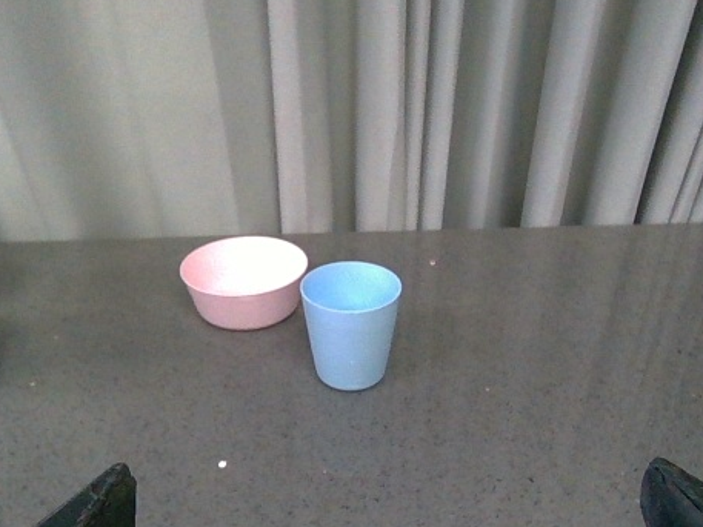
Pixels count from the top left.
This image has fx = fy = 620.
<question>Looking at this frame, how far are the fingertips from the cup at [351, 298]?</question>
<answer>408 mm.</answer>
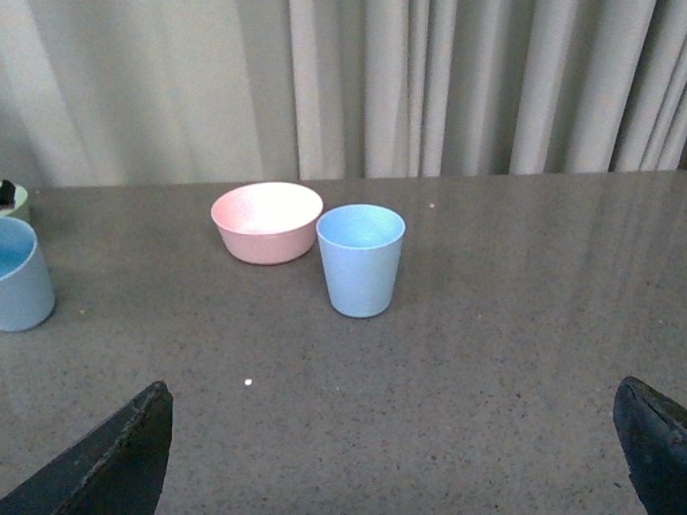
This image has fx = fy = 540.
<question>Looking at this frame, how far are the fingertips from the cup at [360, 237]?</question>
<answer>408 mm.</answer>
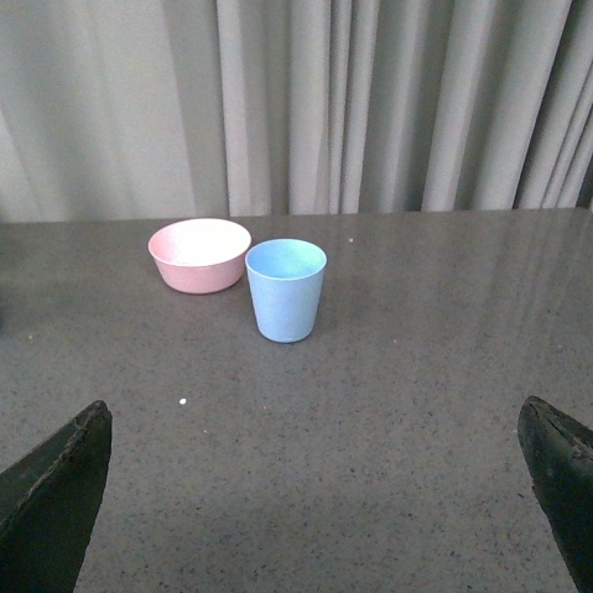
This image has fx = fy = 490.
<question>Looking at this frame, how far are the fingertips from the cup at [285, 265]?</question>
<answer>409 mm.</answer>
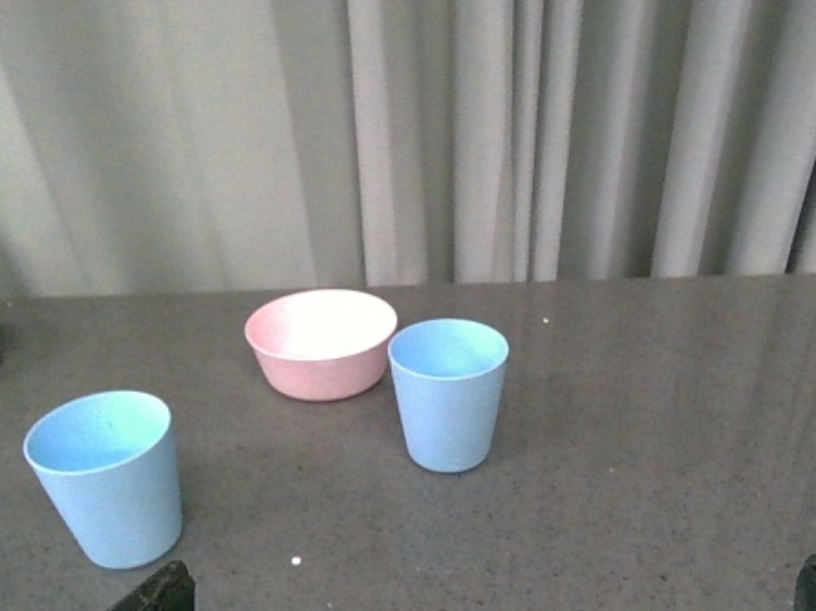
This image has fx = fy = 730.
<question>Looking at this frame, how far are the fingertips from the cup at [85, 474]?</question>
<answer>327 mm.</answer>
